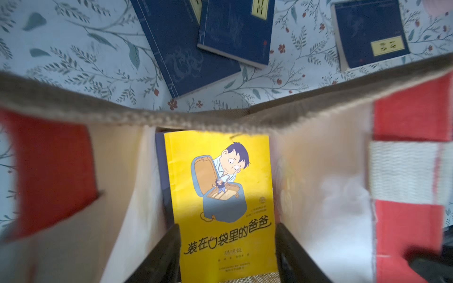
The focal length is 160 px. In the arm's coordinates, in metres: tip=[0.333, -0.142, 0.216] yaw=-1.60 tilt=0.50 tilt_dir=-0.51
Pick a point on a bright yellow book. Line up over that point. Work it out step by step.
Bright yellow book: pixel (219, 165)
Where the gripper would land: (206, 182)
Error right in the picture ≈ 0.016 m
Error up in the picture ≈ 0.019 m
Picture right, in the arm's axes = (cos(yaw), sin(yaw)) = (cos(-1.60), sin(-1.60)) = (-0.029, -1.000)
Picture up, in the arm's axes = (-sin(yaw), cos(yaw)) = (1.000, -0.029)
Move = error right × picture right + error up × picture up = 0.016 × (-0.029, -1.000) + 0.019 × (1.000, -0.029) = (0.019, -0.017) m
Goal = tip + move = (0.333, -0.142) + (0.019, -0.017) = (0.352, -0.159) m
Length of the move = √(0.019² + (-0.017)²) = 0.025 m
Already lined up (within 0.02 m)? 0.025 ≥ 0.02, so no
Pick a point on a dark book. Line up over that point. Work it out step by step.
Dark book: pixel (236, 22)
Where the gripper would land: (206, 182)
Error right in the picture ≈ 0.063 m
Error up in the picture ≈ 0.239 m
Picture right, in the arm's axes = (cos(yaw), sin(yaw)) = (cos(-1.60), sin(-1.60)) = (-0.029, -1.000)
Picture up, in the arm's axes = (-sin(yaw), cos(yaw)) = (1.000, -0.029)
Move = error right × picture right + error up × picture up = 0.063 × (-0.029, -1.000) + 0.239 × (1.000, -0.029) = (0.237, -0.070) m
Goal = tip + move = (0.333, -0.142) + (0.237, -0.070) = (0.570, -0.212) m
Length of the move = √(0.237² + (-0.070)²) = 0.247 m
Already lined up (within 0.02 m)? 0.247 ≥ 0.02, so no
